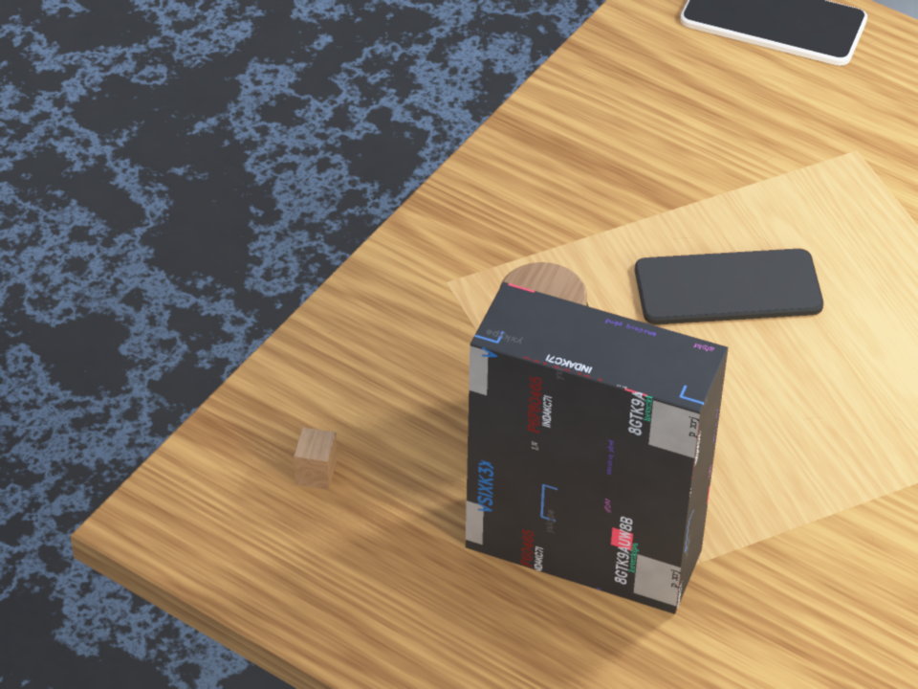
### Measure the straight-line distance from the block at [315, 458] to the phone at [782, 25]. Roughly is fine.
Approx. 2 feet

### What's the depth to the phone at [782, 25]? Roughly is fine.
Approx. 7 feet

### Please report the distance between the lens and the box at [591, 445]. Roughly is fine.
Approx. 6 feet

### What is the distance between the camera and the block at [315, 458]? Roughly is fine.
Approx. 6 feet

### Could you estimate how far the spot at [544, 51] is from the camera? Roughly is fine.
Approx. 10 feet

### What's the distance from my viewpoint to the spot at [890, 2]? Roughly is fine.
Approx. 10 feet

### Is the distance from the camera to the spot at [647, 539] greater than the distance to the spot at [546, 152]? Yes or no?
No

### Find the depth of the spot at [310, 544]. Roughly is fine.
Approx. 6 feet

